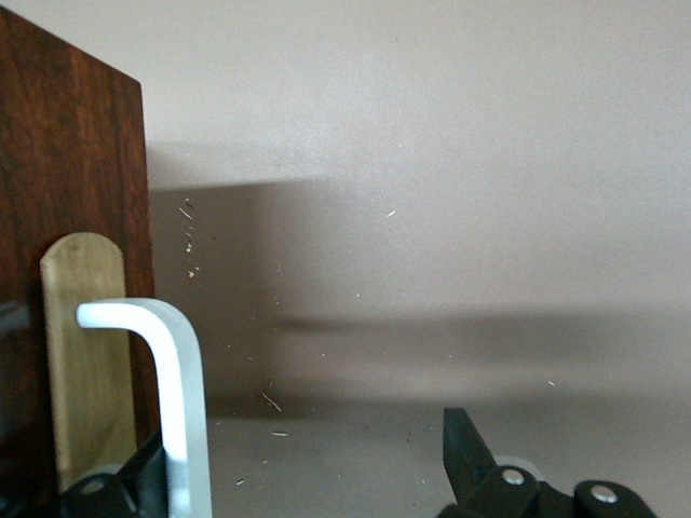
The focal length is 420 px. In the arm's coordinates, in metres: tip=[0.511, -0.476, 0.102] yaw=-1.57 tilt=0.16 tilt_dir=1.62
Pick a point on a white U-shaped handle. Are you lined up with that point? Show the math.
White U-shaped handle: pixel (162, 324)
Spot straight below the gripper: (360, 342)
Gap right in the picture ≈ -0.034 m
Gap up in the picture ≈ 0.050 m
Picture right, in the arm's axes = (cos(yaw), sin(yaw)) = (cos(-1.57), sin(-1.57)) = (0.001, -1.000)
Picture up, in the arm's axes = (-sin(yaw), cos(yaw)) = (1.000, 0.001)
Move = gap right * picture right + gap up * picture up = -0.034 * (0.001, -1.000) + 0.050 * (1.000, 0.001) = (0.050, 0.034) m
New position = tip + move = (0.511, -0.476) + (0.050, 0.034) = (0.561, -0.442) m
Length of the move = sqrt(0.050^2 + 0.034^2) = 0.060 m
Lined up (within 0.02 m)? 0.060 >= 0.02, so no
